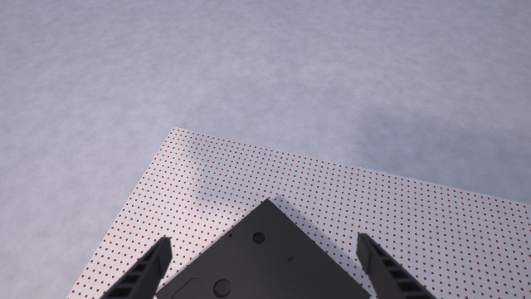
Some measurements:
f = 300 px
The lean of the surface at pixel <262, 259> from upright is 90°.
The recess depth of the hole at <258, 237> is 1.4 cm.
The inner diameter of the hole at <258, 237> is 2.0 cm.
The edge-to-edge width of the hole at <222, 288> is 2.5 cm.
